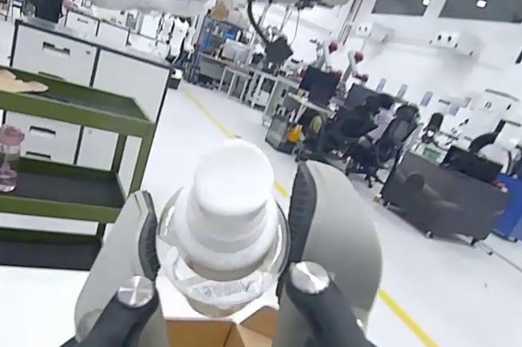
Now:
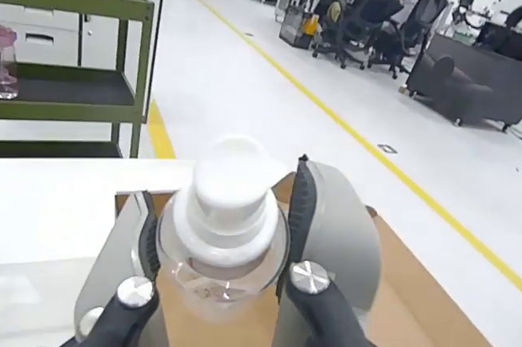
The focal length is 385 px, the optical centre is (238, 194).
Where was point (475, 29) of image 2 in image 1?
[442, 150]
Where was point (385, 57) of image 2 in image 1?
[362, 167]
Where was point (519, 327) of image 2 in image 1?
out of view
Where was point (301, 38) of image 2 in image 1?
[285, 144]
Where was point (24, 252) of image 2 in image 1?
out of view
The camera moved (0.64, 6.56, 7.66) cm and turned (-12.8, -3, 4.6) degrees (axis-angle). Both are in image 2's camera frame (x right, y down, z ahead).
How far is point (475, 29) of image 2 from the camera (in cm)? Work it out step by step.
Match in image 1: (442, 150)
Lens distortion: too large to triangulate
Depth ~ 308.8 cm
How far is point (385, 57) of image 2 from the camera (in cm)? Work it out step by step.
Match in image 1: (362, 167)
Lens distortion: small
With the camera's turn undone = (362, 167) rotated by (12.8, 3, -4.6) degrees = (385, 65)
Disparity in y = 65 - 57 = 8 px, too small to triangulate
Depth ~ 392.8 cm
